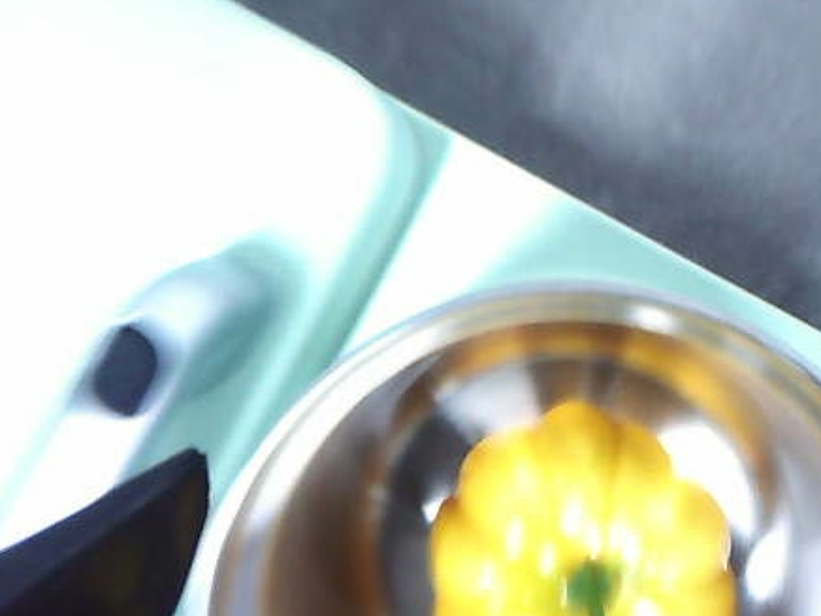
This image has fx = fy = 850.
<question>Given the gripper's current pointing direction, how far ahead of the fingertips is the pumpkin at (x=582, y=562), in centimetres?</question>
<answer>6.0</answer>
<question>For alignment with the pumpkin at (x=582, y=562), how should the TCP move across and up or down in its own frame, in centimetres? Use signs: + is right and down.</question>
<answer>(1.4, 6.6)</answer>
